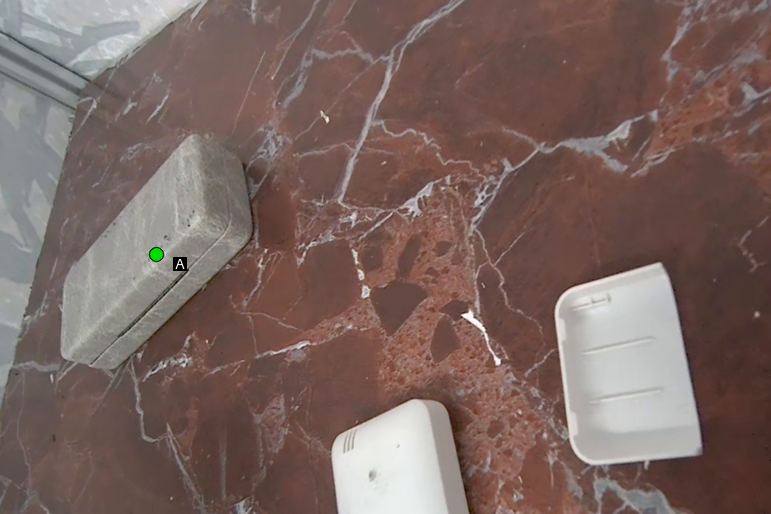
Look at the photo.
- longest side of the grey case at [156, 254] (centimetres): 16.8
